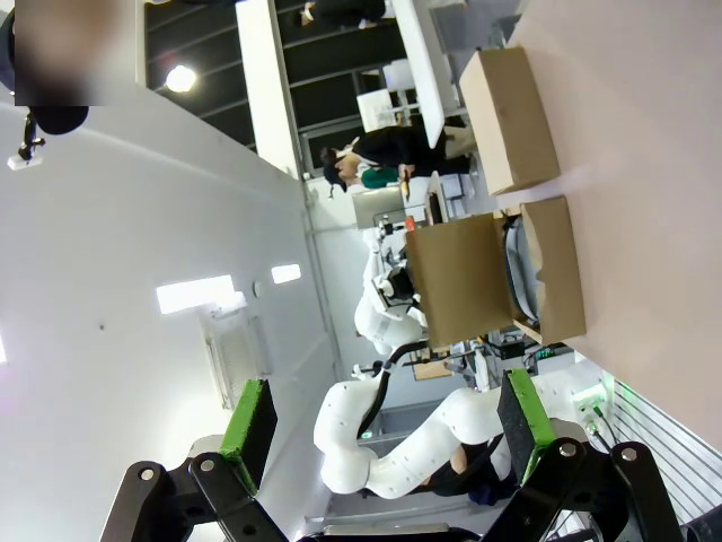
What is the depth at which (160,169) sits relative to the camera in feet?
8.240

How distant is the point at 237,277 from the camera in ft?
11.410

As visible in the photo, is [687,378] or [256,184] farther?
[256,184]

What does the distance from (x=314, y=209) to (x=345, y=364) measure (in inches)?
96.08

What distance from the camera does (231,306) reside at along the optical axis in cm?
323.6

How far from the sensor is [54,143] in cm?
153.6

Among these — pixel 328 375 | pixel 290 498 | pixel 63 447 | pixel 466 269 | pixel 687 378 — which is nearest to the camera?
pixel 687 378

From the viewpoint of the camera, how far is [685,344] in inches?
13.52

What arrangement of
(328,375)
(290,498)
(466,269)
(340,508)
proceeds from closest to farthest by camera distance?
1. (466,269)
2. (290,498)
3. (340,508)
4. (328,375)

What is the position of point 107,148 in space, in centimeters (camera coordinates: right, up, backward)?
(-144.5, 74.5, -195.7)

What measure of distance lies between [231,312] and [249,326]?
321mm

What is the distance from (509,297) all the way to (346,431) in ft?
1.718

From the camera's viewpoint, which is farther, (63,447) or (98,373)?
(98,373)

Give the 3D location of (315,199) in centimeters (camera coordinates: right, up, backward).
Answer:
(-69.7, 121.6, -616.8)

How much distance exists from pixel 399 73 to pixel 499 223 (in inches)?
192.02

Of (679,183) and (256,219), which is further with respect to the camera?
(256,219)

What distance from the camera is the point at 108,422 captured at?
1.638 m

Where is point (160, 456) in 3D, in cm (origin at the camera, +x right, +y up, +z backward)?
(-111.1, -98.4, -195.0)

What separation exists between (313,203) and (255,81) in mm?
2068

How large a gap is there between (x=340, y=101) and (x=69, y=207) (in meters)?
4.846

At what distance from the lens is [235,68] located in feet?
17.556

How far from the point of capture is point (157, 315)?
2.239 metres

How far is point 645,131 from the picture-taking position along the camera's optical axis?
0.346 metres
